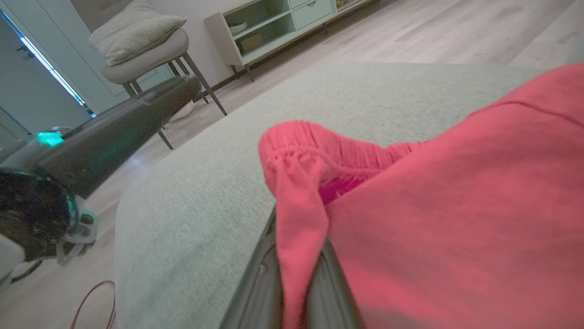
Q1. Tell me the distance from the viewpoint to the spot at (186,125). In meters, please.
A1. 1.63 m

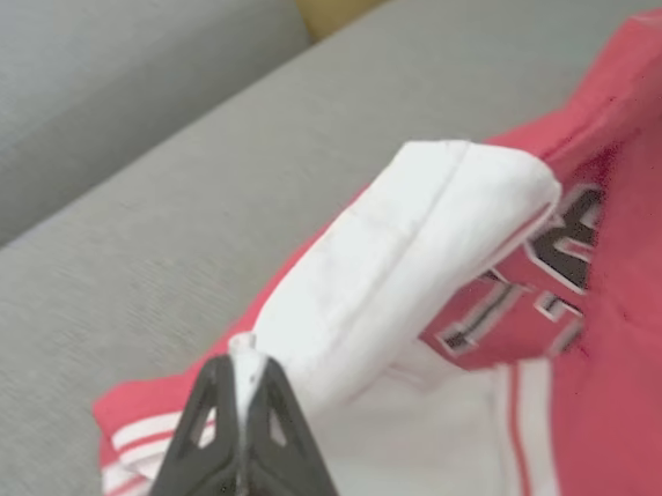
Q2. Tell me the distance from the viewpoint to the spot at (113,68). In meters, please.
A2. 0.51 m

